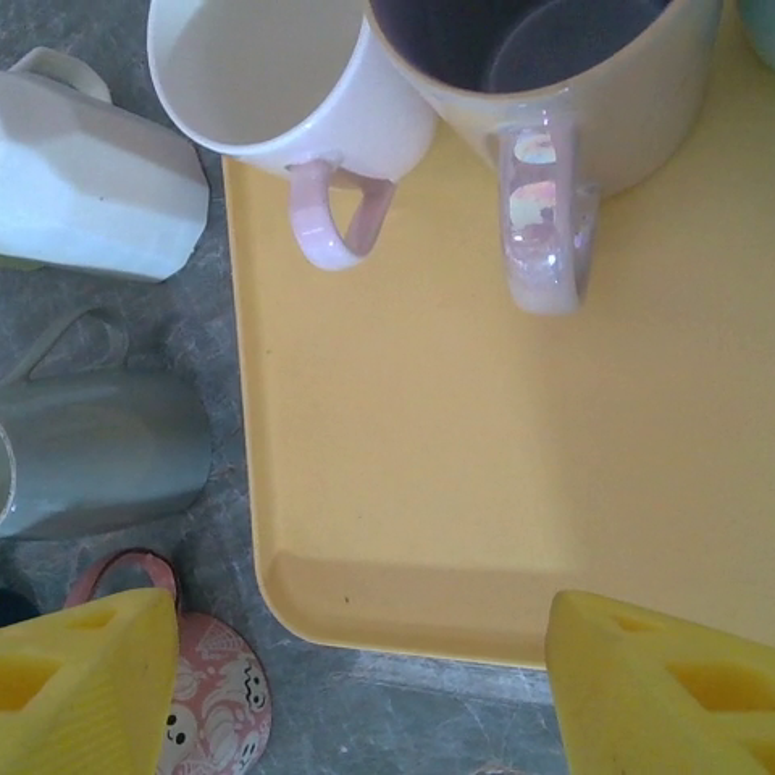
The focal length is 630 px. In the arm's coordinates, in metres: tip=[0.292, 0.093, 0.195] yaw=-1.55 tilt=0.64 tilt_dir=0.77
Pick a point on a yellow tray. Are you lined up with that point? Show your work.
Yellow tray: pixel (464, 459)
Where the gripper would land, going straight down: (563, 472)
Offset right in the image ≈ -0.041 m
Offset up in the image ≈ 0.003 m
Image right, in the arm's axes = (cos(yaw), sin(yaw)) = (cos(-1.55), sin(-1.55)) = (0.021, -1.000)
Image up, in the arm's axes = (-sin(yaw), cos(yaw)) = (1.000, 0.021)
Move = offset right × image right + offset up × image up = -0.041 × (0.021, -1.000) + 0.003 × (1.000, 0.021) = (0.002, 0.041) m
New position = tip + move = (0.292, 0.093) + (0.002, 0.041) = (0.294, 0.134) m
Distance to move = √(0.002² + 0.041²) = 0.041 m
Lined up (within 0.02 m)? 0.041 ≥ 0.02, so no
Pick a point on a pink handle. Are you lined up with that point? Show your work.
Pink handle: pixel (331, 251)
Where the gripper would land, going straight down: (563, 472)
Offset right in the image ≈ -0.058 m
Offset up in the image ≈ 0.077 m
Image right, in the arm's axes = (cos(yaw), sin(yaw)) = (cos(-1.55), sin(-1.55)) = (0.021, -1.000)
Image up, in the arm's axes = (-sin(yaw), cos(yaw)) = (1.000, 0.021)
Move = offset right × image right + offset up × image up = -0.058 × (0.021, -1.000) + 0.077 × (1.000, 0.021) = (0.076, 0.060) m
New position = tip + move = (0.292, 0.093) + (0.076, 0.060) = (0.368, 0.153) m
Distance to move = √(0.076² + 0.060²) = 0.097 m
Lined up (within 0.02 m)? 0.097 ≥ 0.02, so no
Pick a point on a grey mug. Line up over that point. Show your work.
Grey mug: pixel (99, 451)
Where the gripper would land, going straight down: (563, 472)
Offset right in the image ≈ -0.185 m
Offset up in the image ≈ 0.005 m
Image right, in the arm's axes = (cos(yaw), sin(yaw)) = (cos(-1.55), sin(-1.55)) = (0.021, -1.000)
Image up, in the arm's axes = (-sin(yaw), cos(yaw)) = (1.000, 0.021)
Move = offset right × image right + offset up × image up = -0.185 × (0.021, -1.000) + 0.005 × (1.000, 0.021) = (0.001, 0.185) m
New position = tip + move = (0.292, 0.093) + (0.001, 0.185) = (0.293, 0.278) m
Distance to move = √(0.001² + 0.185²) = 0.185 m
Lined up to begin with (within 0.02 m)? 0.185 ≥ 0.02, so no
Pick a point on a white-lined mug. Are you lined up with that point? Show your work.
White-lined mug: pixel (288, 87)
Where the gripper would land, going straight down: (563, 472)
Offset right in the image ≈ -0.100 m
Offset up in the image ≈ 0.154 m
Image right, in the arm's axes = (cos(yaw), sin(yaw)) = (cos(-1.55), sin(-1.55)) = (0.021, -1.000)
Image up, in the arm's axes = (-sin(yaw), cos(yaw)) = (1.000, 0.021)
Move = offset right × image right + offset up × image up = -0.100 × (0.021, -1.000) + 0.154 × (1.000, 0.021) = (0.152, 0.103) m
New position = tip + move = (0.292, 0.093) + (0.152, 0.103) = (0.444, 0.196) m
Distance to move = √(0.152² + 0.103²) = 0.184 m
Lined up (within 0.02 m)? 0.184 ≥ 0.02, so no
